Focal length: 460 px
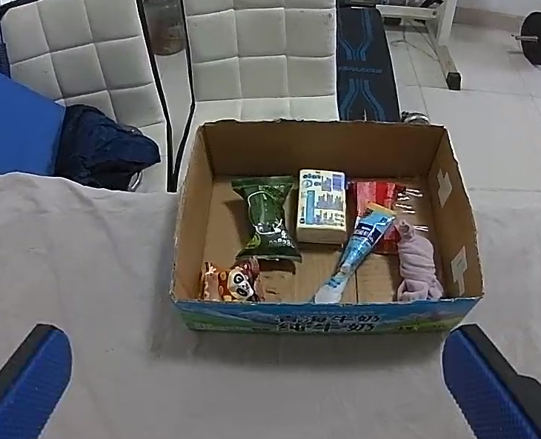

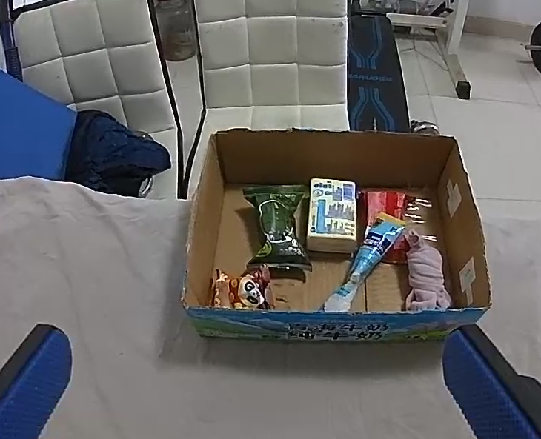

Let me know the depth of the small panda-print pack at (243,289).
Approximately 51.0 cm.
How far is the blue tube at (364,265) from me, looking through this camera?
Approximately 53.9 cm.
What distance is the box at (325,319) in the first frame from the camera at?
Approximately 47.3 cm.
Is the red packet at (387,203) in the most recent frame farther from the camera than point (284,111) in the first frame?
No.
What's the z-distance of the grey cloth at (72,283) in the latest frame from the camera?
Approximately 57.4 cm.
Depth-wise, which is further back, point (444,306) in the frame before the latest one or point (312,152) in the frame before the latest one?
Point (312,152) in the frame before the latest one.
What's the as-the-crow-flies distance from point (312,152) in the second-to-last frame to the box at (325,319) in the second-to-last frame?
Approximately 24.5 cm.
